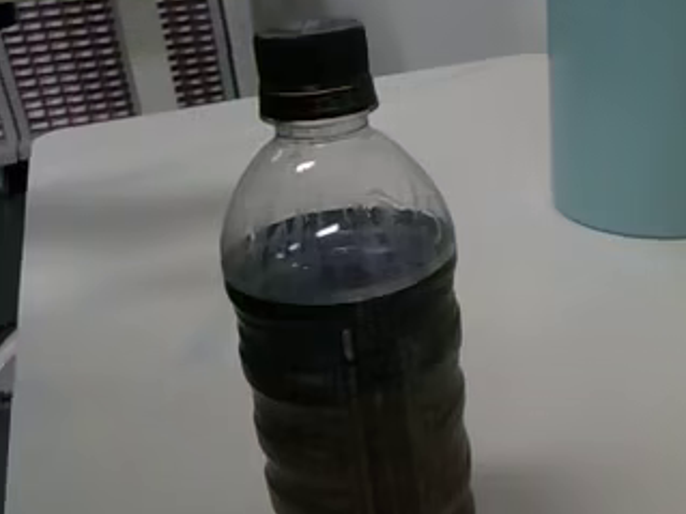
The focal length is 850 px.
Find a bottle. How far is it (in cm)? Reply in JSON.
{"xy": [338, 274], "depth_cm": 22.2}
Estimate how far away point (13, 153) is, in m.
3.174
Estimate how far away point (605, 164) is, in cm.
53.2
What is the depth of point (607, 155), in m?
0.528
